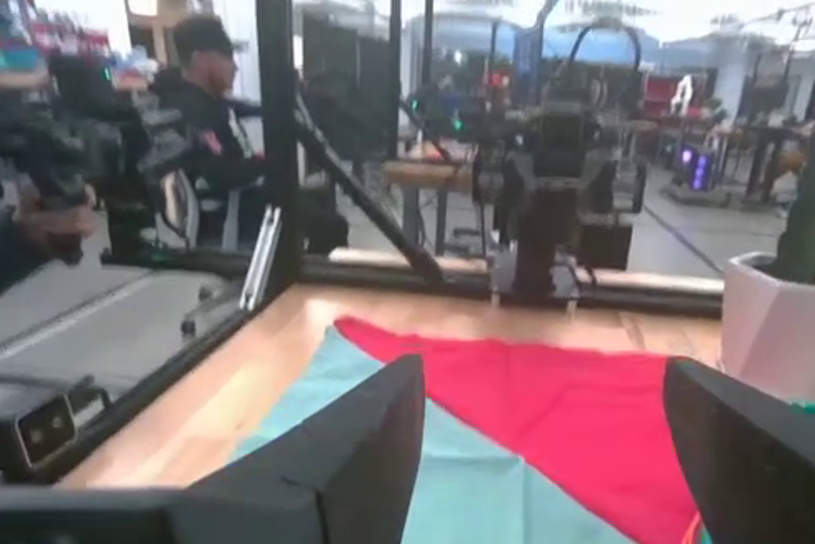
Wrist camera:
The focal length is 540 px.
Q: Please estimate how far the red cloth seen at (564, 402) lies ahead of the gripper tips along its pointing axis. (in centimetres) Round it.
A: 36 cm more.
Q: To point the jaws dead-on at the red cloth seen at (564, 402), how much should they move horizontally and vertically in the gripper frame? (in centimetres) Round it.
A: The alignment correction needed for the red cloth seen at (564, 402) in the gripper frame is 7 cm right and 22 cm down.
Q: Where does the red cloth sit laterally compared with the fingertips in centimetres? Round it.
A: 7 cm right to line up with the red cloth.
